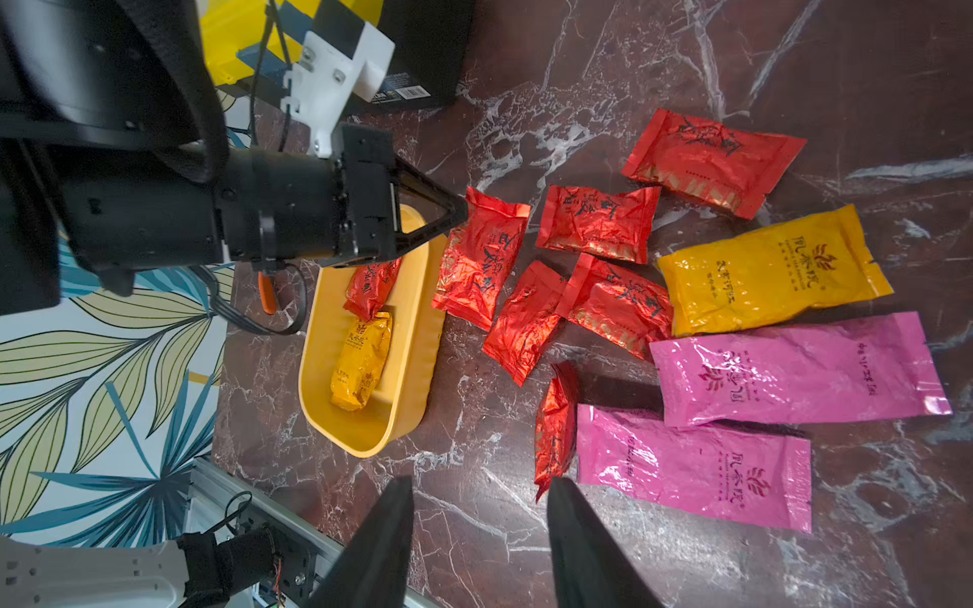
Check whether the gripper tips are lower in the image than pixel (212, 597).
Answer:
No.
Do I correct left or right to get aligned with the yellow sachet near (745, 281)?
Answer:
Right.
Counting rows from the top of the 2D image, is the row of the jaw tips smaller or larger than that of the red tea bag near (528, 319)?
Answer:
Larger.
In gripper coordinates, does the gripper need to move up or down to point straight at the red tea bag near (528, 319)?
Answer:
Down.
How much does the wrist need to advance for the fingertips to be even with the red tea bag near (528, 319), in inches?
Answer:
8.1 inches.
